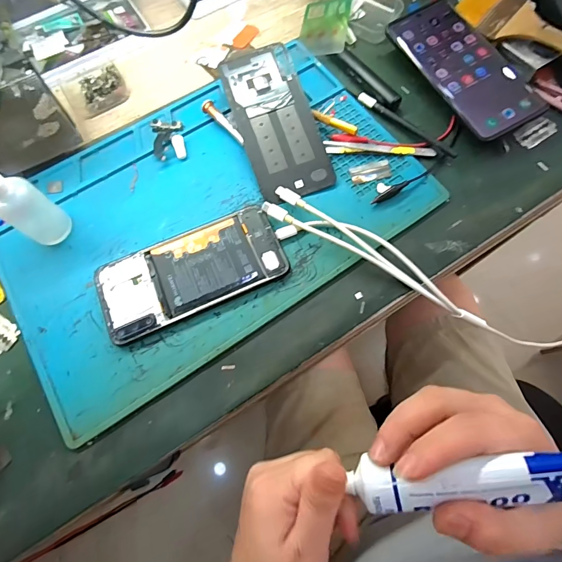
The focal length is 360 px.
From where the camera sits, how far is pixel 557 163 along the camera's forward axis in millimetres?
343

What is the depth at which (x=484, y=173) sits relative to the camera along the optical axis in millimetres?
340

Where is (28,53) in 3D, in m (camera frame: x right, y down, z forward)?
(-0.293, -0.264, 0.404)

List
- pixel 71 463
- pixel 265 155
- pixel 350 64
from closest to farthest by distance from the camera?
pixel 71 463
pixel 265 155
pixel 350 64

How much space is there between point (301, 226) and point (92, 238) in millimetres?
191

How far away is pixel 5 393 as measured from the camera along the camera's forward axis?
29.3 cm

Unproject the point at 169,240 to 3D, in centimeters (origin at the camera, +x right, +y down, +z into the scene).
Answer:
(-10.0, -3.6, 32.1)

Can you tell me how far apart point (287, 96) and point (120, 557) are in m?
1.07

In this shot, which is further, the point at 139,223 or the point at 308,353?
the point at 139,223

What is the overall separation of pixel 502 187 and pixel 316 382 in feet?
1.01

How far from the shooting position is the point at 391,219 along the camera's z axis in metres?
0.33

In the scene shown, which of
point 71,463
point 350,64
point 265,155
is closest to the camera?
point 71,463

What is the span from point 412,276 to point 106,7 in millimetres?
475

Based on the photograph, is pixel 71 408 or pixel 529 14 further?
pixel 529 14

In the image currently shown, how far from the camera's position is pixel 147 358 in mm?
296

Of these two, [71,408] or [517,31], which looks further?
[517,31]

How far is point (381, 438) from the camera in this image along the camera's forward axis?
0.690 feet

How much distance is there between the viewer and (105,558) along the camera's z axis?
2.935ft

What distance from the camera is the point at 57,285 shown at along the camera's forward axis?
316mm

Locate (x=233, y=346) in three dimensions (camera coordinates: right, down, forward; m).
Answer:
(-0.039, 0.053, 0.298)

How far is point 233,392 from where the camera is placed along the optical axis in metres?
0.29

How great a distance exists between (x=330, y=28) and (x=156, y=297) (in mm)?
341

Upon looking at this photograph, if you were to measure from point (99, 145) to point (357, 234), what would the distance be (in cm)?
27.5
